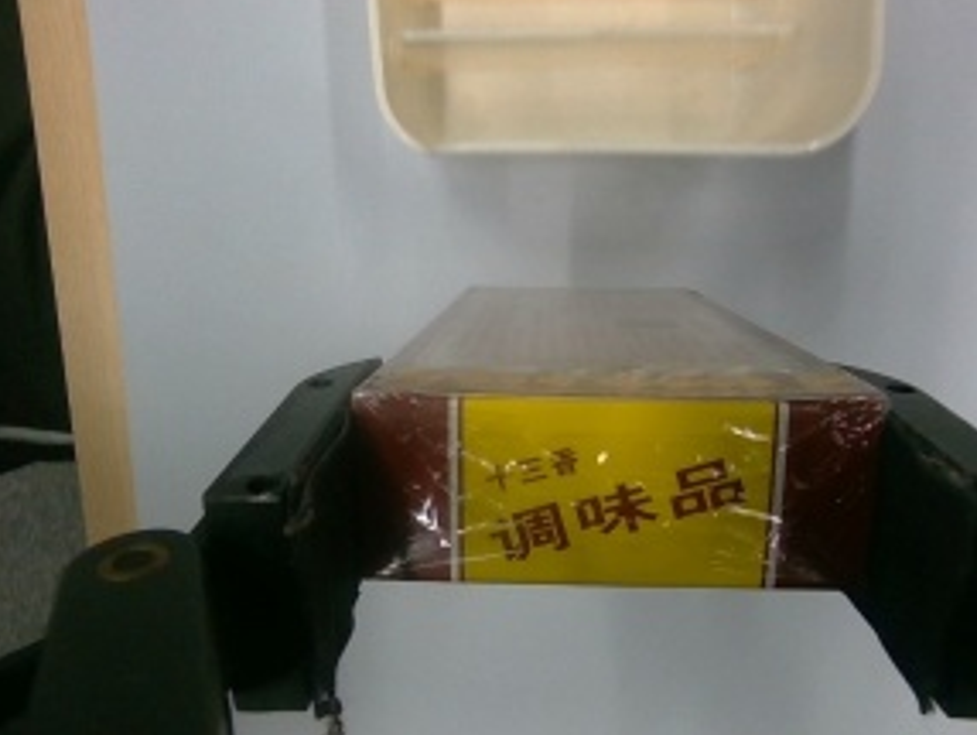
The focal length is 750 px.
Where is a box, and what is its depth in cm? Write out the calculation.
Location: (613, 442)
Edge pixels: (359, 433), (875, 443)
Size in the image = √((875 - 359)² + (443 - 433)²) = 516 px
True size ≈ 5.1 cm
Distance = focal length · true size / size in the image = 750 · 5.1 / 516 = 7.4 cm
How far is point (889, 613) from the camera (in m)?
0.075
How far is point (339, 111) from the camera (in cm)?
28.7
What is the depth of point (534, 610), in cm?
33.1
